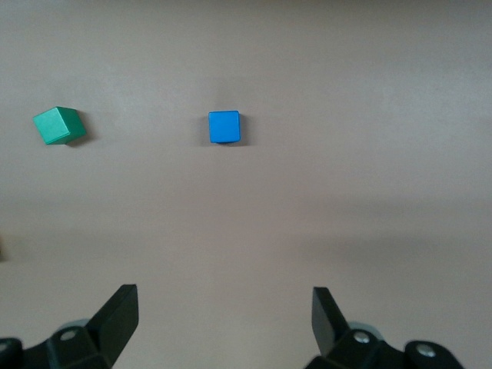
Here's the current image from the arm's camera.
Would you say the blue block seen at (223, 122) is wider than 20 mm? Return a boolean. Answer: True
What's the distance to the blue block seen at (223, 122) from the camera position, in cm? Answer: 46.8 cm
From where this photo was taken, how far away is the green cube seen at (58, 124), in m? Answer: 0.492 m
